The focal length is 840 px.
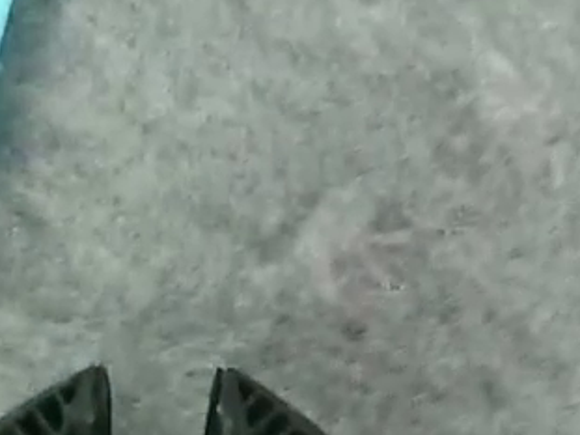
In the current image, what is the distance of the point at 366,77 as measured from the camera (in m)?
0.183

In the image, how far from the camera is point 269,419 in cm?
11.6

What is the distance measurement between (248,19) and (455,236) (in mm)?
62

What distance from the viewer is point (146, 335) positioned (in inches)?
5.95

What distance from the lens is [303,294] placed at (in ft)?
0.537

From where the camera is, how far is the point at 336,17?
185 mm

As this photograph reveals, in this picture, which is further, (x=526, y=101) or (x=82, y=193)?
(x=526, y=101)

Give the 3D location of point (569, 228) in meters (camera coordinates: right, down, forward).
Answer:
(0.059, 0.003, 0.189)

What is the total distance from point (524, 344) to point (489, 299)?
11 mm

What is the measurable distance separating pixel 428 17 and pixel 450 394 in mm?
82

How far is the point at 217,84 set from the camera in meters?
0.171

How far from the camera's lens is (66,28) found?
0.536ft

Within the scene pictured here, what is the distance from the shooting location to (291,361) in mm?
159

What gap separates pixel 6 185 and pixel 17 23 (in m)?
0.033

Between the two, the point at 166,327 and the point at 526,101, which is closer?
the point at 166,327

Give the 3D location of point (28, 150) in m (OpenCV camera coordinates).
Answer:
(-0.049, -0.013, 0.154)

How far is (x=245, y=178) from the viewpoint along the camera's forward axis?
6.57 inches

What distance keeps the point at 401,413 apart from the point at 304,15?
0.084 metres

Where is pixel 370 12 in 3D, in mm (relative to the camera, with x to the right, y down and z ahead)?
(17, -44, 189)
